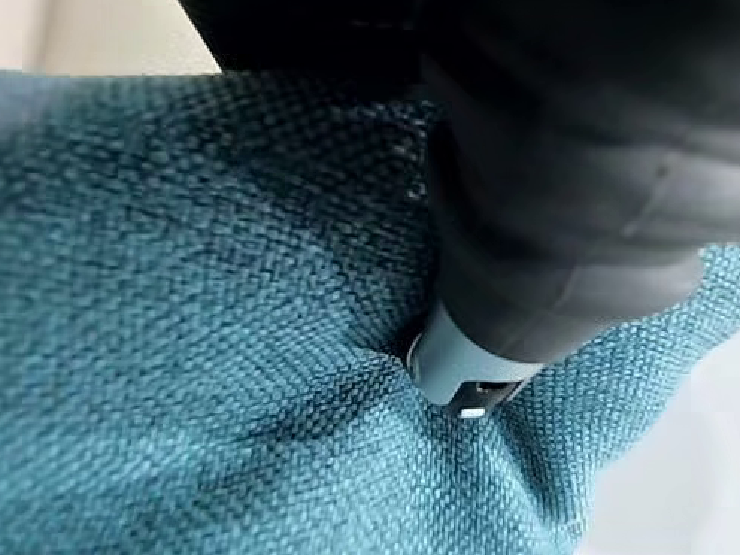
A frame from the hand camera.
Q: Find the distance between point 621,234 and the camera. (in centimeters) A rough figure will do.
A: About 5 cm
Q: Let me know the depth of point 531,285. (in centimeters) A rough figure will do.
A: About 7 cm
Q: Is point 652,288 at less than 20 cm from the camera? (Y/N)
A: Y
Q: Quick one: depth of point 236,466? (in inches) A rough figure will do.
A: About 3 in
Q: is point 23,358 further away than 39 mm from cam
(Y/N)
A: Y
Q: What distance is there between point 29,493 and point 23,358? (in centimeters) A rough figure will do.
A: About 2 cm
